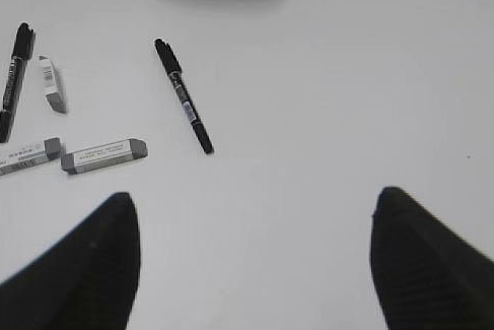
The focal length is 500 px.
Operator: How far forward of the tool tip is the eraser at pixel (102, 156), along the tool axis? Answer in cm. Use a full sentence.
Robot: The remaining forward travel before the fingers are even with the eraser at pixel (102, 156) is 25.0 cm.
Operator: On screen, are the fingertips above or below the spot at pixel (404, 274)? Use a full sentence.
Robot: In the 2D image, the fingertips are above the spot at pixel (404, 274).
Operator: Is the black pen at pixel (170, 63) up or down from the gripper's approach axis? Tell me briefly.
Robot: Move down.
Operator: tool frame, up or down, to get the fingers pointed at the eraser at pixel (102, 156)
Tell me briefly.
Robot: It's down in the gripper's frame.
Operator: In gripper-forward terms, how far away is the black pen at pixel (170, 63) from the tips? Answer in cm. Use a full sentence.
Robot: The approach-axis offset between the TCP and the black pen at pixel (170, 63) is 34.0 cm.
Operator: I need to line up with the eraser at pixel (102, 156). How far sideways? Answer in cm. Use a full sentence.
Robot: With respect to the gripper tips, the lateral displacement of the eraser at pixel (102, 156) is 11.8 cm left.
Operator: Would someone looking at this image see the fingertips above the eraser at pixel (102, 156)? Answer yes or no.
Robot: No.
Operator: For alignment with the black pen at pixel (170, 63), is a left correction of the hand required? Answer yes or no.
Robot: yes
